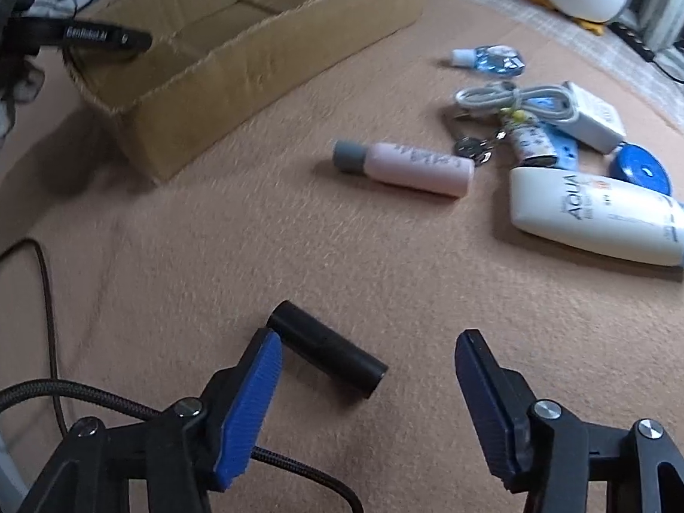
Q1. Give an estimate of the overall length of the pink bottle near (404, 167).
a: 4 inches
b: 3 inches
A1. b

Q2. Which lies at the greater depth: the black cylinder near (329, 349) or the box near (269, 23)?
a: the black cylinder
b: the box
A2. b

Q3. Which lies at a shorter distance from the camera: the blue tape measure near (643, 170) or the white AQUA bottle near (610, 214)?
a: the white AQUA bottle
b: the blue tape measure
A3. a

